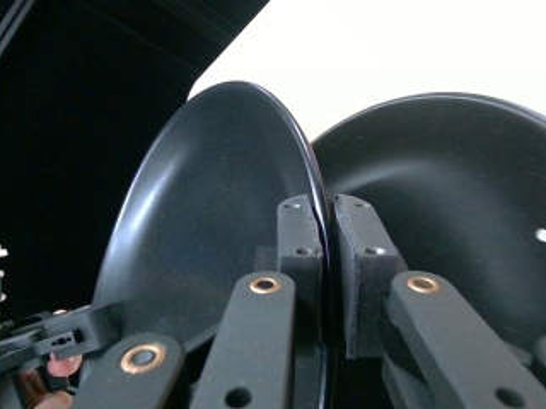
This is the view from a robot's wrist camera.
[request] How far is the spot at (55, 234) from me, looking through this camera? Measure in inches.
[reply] 45.4 inches.
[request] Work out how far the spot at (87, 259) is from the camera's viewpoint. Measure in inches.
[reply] 47.4 inches.
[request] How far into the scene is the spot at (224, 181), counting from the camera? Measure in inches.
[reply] 7.4 inches.
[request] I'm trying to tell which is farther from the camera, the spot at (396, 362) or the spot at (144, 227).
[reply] The spot at (144, 227).
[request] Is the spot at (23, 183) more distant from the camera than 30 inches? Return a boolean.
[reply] True
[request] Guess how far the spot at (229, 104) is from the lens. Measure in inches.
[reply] 7.1 inches.
